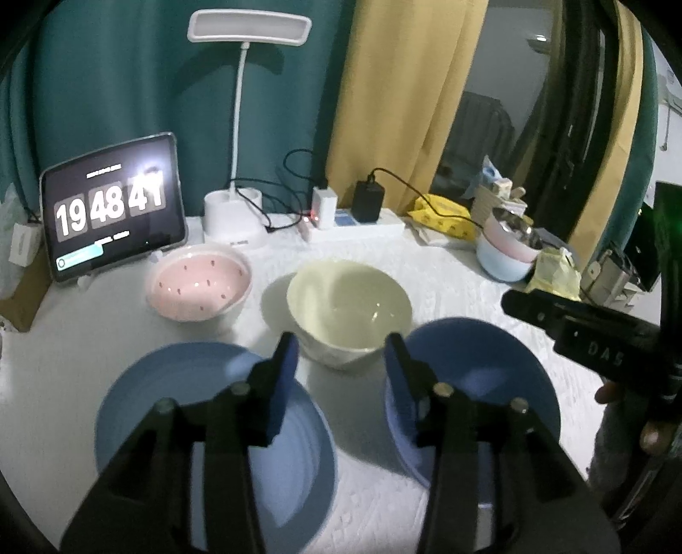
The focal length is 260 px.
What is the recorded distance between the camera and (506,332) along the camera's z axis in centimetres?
20.7

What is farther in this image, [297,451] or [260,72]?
[260,72]

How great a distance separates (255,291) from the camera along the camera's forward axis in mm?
319

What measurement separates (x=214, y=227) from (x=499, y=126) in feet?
3.988

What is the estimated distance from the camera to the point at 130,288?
0.270 meters

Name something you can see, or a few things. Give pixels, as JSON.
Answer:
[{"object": "tablet", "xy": [113, 204]}]

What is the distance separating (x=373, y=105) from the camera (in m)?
0.348

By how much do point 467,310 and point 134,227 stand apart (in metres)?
0.506

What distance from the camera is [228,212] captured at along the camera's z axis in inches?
14.02

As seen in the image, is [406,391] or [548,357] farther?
[548,357]

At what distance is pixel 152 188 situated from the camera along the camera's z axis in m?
0.300

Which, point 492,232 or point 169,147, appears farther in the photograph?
point 492,232

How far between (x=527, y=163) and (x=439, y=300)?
1.134 m

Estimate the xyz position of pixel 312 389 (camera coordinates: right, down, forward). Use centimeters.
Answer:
(-2.5, 10.9, 23.2)

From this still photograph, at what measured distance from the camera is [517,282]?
42.0 cm

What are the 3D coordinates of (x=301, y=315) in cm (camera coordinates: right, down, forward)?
(-3.8, 4.1, 26.1)

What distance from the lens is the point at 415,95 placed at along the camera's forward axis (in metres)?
0.343

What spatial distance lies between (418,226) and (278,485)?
48.1 centimetres
